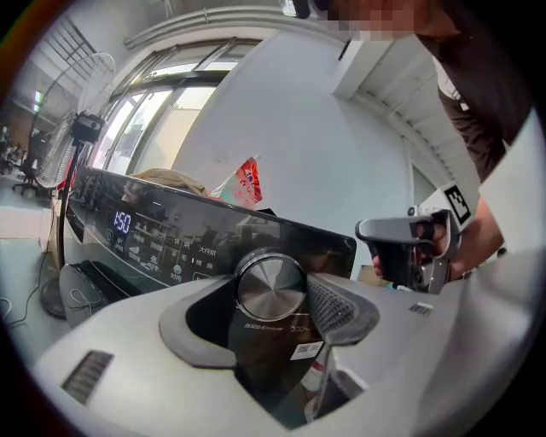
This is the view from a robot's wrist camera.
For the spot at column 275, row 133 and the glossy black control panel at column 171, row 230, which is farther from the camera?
The spot at column 275, row 133
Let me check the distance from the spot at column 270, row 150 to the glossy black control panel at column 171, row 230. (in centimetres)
About 96.1 centimetres
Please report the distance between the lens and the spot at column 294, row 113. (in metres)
About 0.955 metres
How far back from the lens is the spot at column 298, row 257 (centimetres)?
About 12.9 centimetres
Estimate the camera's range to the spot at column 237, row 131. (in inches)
About 35.6 inches
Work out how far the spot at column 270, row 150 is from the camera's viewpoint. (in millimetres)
About 918 millimetres
